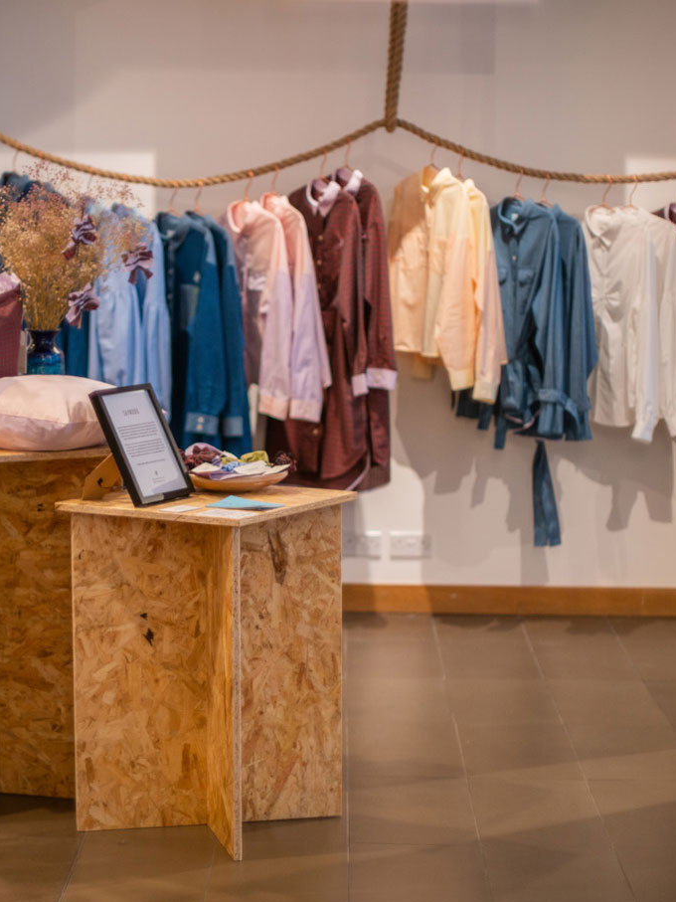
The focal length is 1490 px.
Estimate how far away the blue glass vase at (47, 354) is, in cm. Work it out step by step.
Opposite edges: (45, 330), (45, 375)
Physical size ≈ 12.6 cm
Apparent size = 375 - 330 = 45 px
Depth = focal length × physical size / apparent size = 1490 × 12.6 / 45 = 417.2 cm
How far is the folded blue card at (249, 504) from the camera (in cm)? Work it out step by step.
Opposite edges: (214, 502), (283, 505)
Physical size ≈ 16.7 cm
Apparent size = √((283 - 214)² + (505 - 502)²) = 69 px
Depth = focal length × physical size / apparent size = 1490 × 16.7 / 69 = 360.6 cm
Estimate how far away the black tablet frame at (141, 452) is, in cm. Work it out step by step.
Opposite edges: (120, 387), (165, 500)
Physical size ≈ 29.6 cm
Apparent size = √((165 - 120)² + (500 - 387)²) = 122 px
Depth = focal length × physical size / apparent size = 1490 × 29.6 / 122 = 361.5 cm
